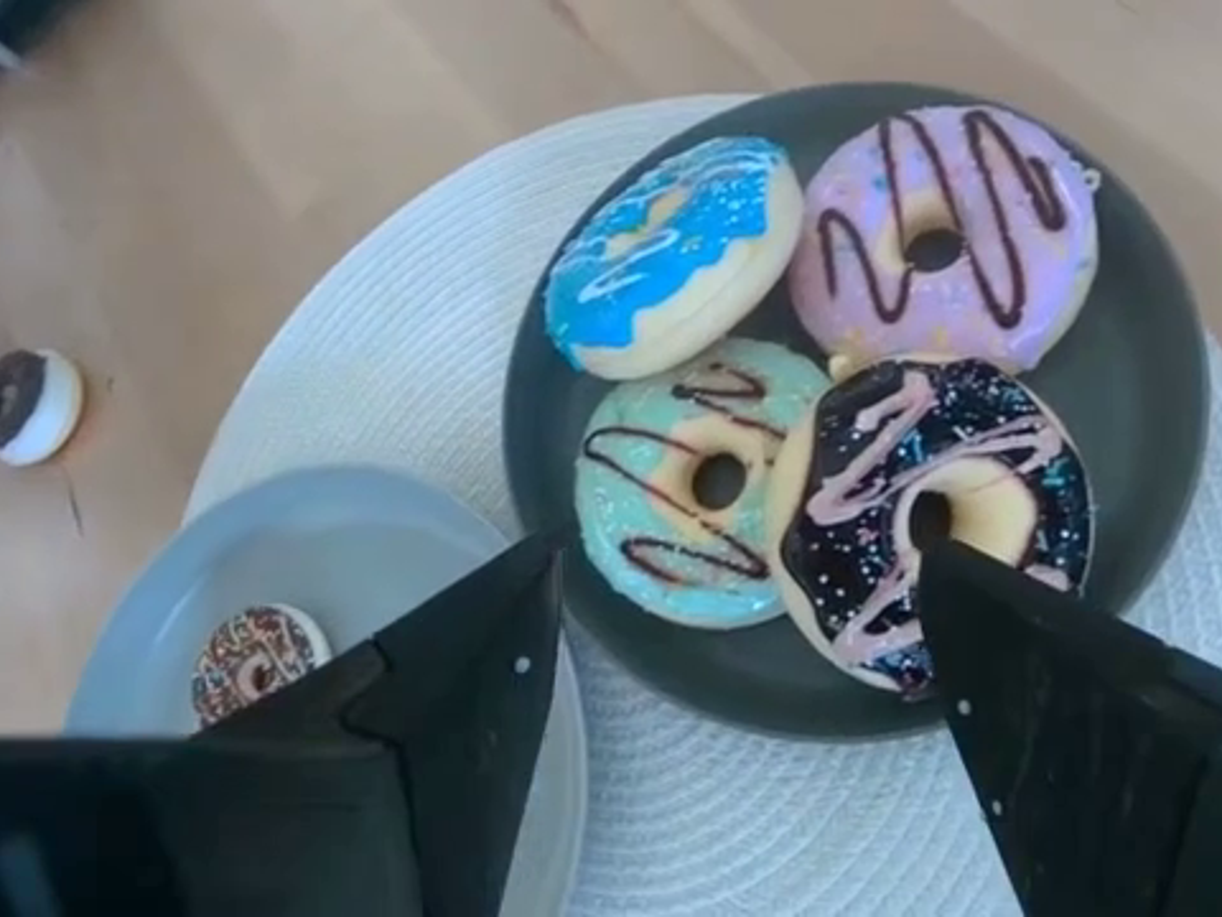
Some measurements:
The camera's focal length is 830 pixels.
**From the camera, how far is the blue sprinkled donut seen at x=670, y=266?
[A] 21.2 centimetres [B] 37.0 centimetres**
A

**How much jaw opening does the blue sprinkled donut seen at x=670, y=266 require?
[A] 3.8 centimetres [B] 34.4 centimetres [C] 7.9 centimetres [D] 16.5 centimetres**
C

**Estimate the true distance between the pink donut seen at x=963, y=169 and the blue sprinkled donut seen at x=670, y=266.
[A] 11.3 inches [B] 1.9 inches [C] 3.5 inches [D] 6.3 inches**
C

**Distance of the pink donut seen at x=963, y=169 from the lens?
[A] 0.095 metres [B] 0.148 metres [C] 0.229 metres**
C

